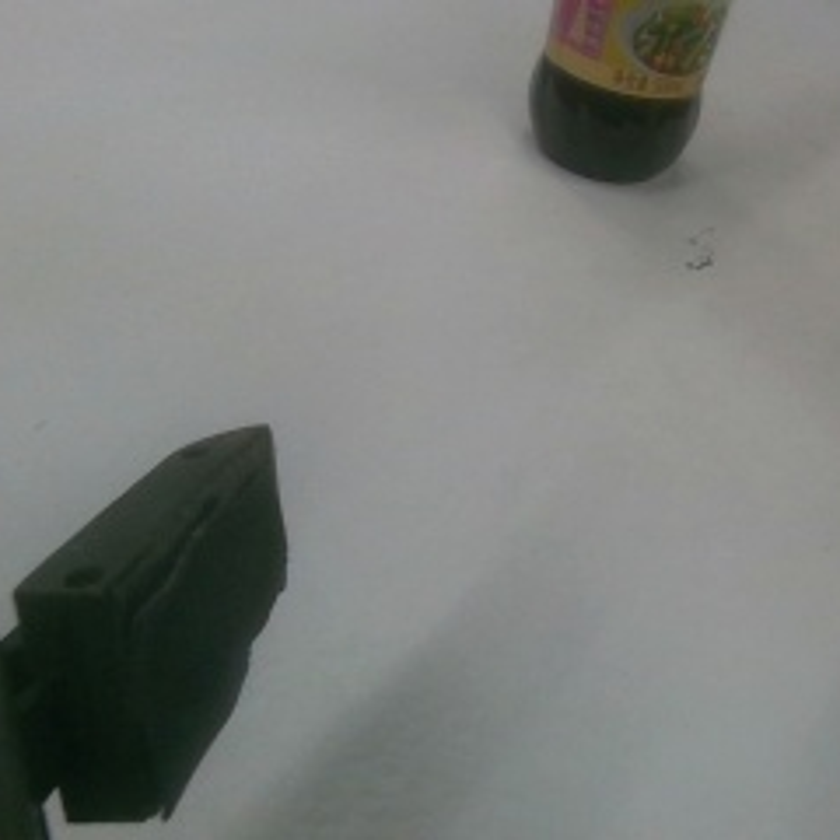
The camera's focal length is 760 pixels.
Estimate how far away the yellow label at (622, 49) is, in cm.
26.3
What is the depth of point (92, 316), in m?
0.198
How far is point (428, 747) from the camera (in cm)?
13.9
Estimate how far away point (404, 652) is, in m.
0.150
